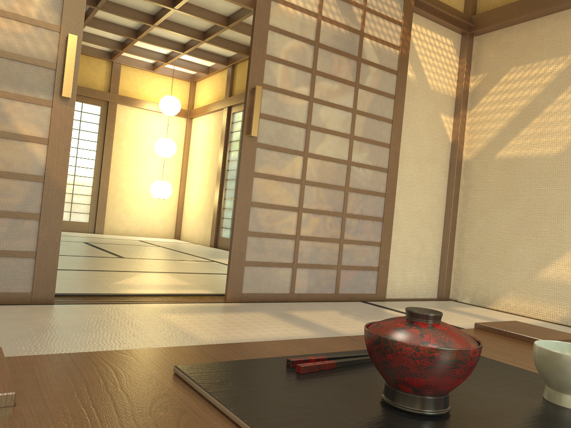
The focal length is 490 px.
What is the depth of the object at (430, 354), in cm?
43.4
